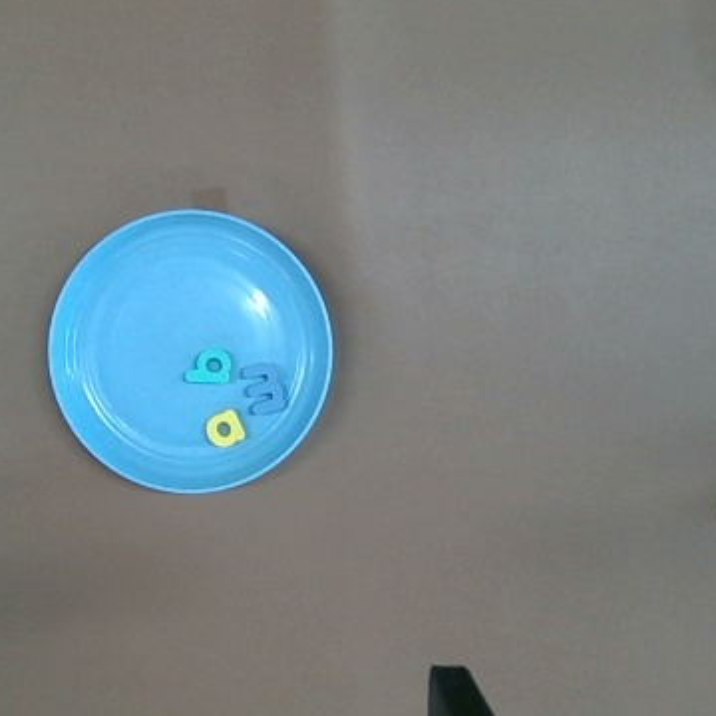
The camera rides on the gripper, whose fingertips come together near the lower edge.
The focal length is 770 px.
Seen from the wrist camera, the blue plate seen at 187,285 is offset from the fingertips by 3.7 cm left.
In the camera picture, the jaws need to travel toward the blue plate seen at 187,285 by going up.
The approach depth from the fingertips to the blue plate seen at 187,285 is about 39.9 cm.
